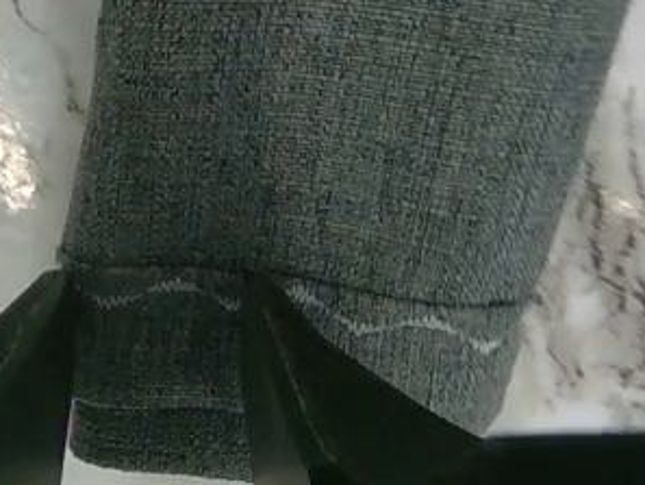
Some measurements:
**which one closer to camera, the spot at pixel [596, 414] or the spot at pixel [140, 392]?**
The spot at pixel [140, 392]

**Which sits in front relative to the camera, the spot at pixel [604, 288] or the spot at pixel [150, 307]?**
The spot at pixel [150, 307]

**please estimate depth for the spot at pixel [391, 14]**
133mm

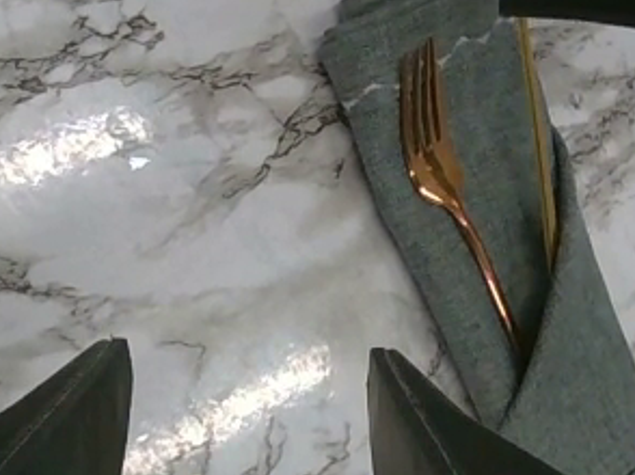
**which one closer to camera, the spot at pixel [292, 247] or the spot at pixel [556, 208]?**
The spot at pixel [292, 247]

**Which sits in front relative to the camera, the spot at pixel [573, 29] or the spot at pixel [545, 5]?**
The spot at pixel [545, 5]

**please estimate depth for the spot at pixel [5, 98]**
248mm

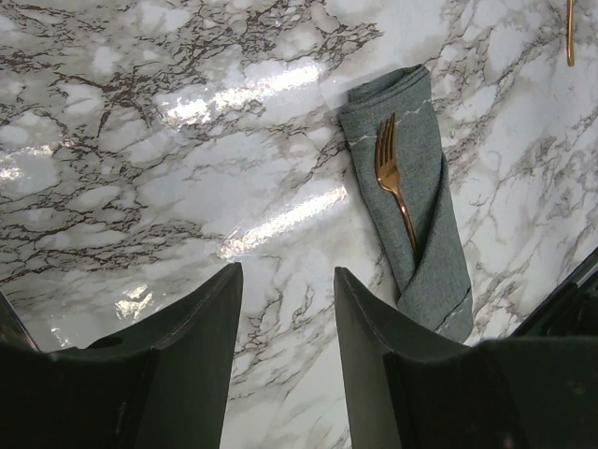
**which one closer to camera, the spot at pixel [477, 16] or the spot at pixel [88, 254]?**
The spot at pixel [88, 254]

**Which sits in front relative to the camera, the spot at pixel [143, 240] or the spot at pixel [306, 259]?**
The spot at pixel [143, 240]

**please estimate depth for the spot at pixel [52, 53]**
180mm

